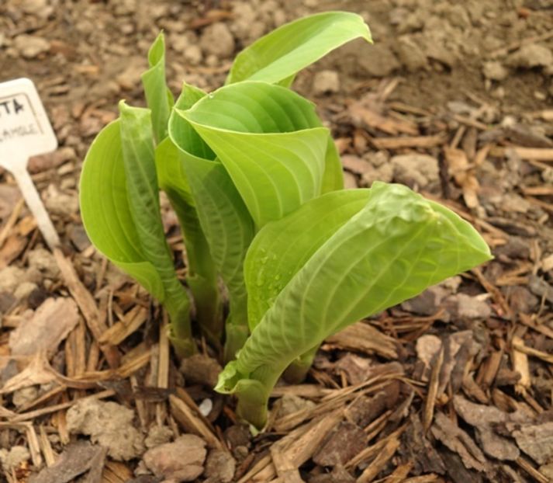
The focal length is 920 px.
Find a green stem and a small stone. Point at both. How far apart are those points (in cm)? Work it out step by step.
Green stem: pixel (200, 271), depth ≈ 51.6 cm
Small stone: pixel (107, 427), depth ≈ 50.4 cm
Difference across the image ≈ 9.9 cm
Depth difference = 51.6 - 50.4 = 1.2 cm
Straight-line distance = sqrt(difference across the image^2 + depth difference^2) = sqrt(9.9^2 + 1.2^2) = 10.0 cm
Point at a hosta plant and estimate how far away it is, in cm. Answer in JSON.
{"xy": [260, 213], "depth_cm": 42.9}
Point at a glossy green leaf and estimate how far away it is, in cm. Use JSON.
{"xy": [216, 213], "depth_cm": 44.3}
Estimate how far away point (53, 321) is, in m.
0.559
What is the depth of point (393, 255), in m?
0.359
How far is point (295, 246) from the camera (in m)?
0.432
